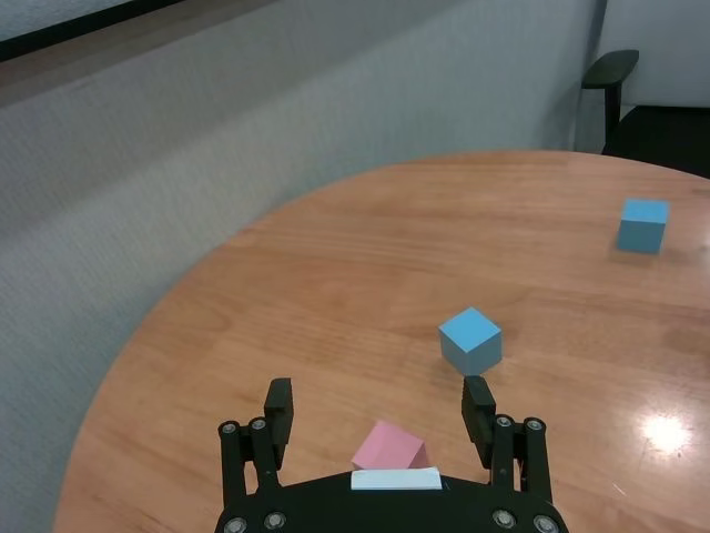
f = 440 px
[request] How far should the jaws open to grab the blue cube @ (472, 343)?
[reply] 4.2 centimeters
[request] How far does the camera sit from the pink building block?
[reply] 24.1 centimeters
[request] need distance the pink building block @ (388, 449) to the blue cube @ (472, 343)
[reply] 8.8 centimeters
